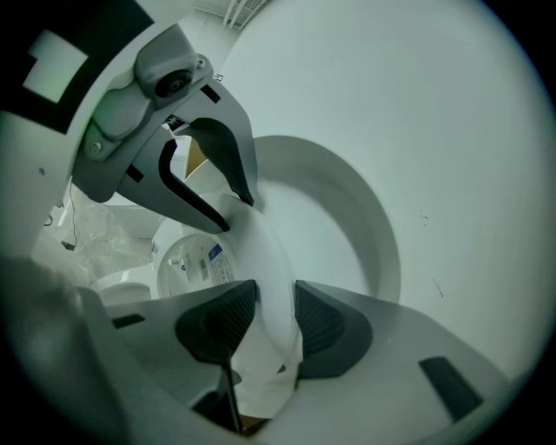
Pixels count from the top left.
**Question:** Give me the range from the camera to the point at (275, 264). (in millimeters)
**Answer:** 103 mm

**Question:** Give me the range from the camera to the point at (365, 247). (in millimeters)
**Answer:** 88 mm

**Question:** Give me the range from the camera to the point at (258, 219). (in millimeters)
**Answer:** 122 mm

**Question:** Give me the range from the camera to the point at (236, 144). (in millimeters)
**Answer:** 93 mm

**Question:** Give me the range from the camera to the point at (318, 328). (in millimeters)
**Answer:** 60 mm

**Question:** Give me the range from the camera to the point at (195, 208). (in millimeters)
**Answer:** 92 mm

